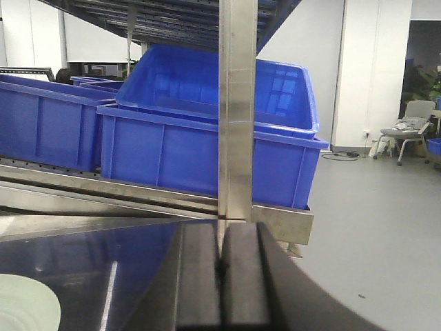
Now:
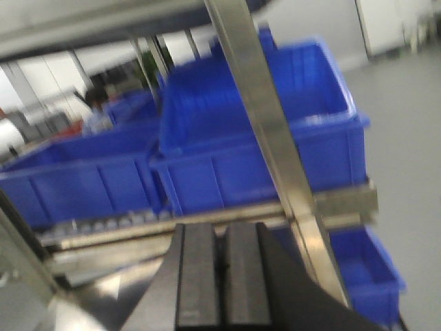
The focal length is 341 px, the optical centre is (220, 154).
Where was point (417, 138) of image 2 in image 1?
[352, 226]
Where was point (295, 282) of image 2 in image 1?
on the gripper
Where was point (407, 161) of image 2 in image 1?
[339, 242]
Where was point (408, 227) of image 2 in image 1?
hidden
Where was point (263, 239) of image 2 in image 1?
on the gripper
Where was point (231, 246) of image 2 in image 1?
on the gripper
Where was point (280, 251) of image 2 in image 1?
on the gripper
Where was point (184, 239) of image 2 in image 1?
on the gripper
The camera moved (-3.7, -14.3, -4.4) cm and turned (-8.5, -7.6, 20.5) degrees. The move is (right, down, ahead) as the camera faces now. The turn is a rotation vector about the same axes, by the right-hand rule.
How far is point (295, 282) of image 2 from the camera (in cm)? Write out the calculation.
In image 1: it moves with the camera, so can't triangulate
Depth ≈ 8.3 cm
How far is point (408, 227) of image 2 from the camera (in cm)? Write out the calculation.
In image 1: hidden, so can't triangulate
Depth ≈ 161.7 cm
